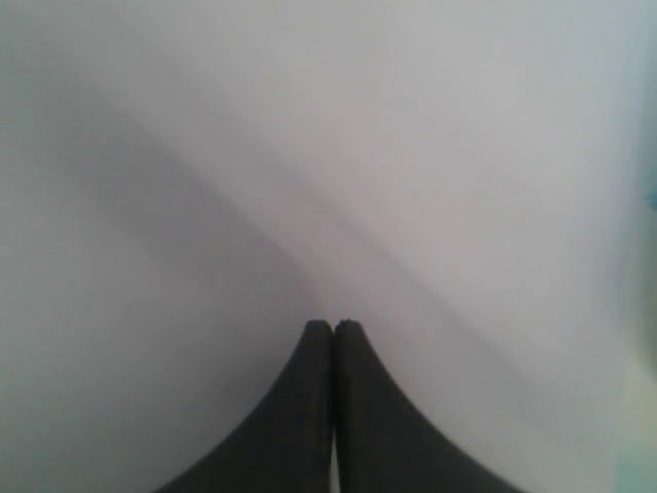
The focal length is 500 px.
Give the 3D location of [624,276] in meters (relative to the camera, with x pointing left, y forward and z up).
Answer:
(-0.107, 0.184, -0.019)

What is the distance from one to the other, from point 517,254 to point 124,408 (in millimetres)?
129

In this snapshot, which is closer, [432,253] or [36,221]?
[36,221]

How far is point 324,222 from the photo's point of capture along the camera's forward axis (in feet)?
0.496

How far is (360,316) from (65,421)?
0.077 meters

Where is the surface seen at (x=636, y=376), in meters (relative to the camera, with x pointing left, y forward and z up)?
(-0.105, 0.174, -0.052)

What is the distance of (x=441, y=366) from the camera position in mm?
151

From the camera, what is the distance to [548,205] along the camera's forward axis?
7.25 inches

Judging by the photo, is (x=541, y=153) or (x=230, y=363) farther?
(x=541, y=153)

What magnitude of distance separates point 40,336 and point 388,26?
0.477 feet

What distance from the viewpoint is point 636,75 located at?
225mm

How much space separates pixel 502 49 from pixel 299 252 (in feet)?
0.395

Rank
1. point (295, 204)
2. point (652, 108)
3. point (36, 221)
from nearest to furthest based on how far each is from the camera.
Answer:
point (36, 221) < point (295, 204) < point (652, 108)

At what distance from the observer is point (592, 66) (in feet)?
0.710

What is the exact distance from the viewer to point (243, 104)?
6.01 inches

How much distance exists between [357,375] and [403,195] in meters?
0.084

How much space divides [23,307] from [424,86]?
139mm

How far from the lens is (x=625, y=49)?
0.229 meters

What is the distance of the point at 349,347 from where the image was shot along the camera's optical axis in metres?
0.100

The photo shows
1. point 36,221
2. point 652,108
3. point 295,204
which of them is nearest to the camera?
point 36,221

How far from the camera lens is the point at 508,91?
19.4cm

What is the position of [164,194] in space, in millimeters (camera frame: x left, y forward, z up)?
(44, 136, 8)

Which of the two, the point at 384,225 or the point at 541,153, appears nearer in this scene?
the point at 384,225
